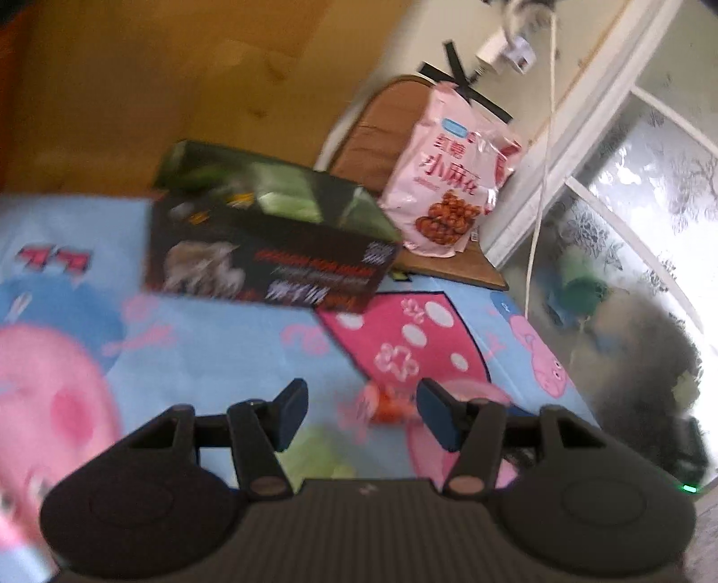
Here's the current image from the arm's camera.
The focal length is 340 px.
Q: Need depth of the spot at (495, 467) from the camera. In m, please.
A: Around 0.064 meters.
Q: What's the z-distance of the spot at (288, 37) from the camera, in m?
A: Around 0.251 meters.
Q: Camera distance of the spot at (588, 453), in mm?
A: Around 61 millimeters.
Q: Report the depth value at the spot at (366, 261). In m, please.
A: Around 0.267 meters.
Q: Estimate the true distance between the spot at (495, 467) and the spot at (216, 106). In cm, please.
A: Around 38.6 centimeters.
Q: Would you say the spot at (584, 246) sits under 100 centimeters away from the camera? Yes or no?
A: Yes.
